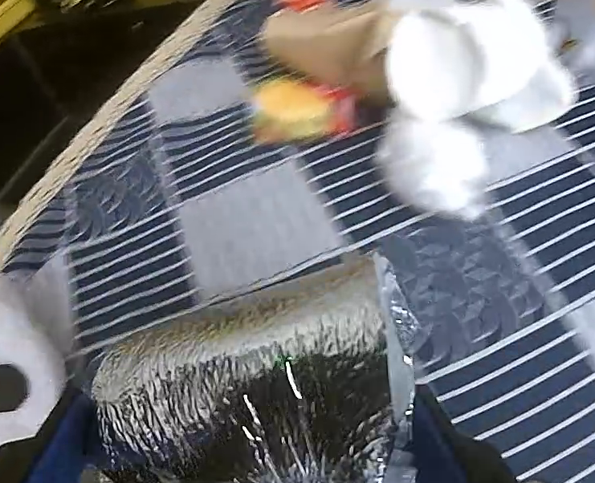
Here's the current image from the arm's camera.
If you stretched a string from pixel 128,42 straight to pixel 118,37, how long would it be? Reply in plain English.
Pixel 118,37 lies at a distance from pixel 128,42 of about 1.6 cm.
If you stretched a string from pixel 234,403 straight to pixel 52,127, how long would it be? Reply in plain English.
Pixel 52,127 lies at a distance from pixel 234,403 of about 78.7 cm.
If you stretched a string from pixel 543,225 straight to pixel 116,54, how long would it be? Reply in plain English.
Pixel 116,54 lies at a distance from pixel 543,225 of about 56.6 cm.
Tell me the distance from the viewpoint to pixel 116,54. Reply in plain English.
From the lens, pixel 116,54 is about 58.9 cm away.
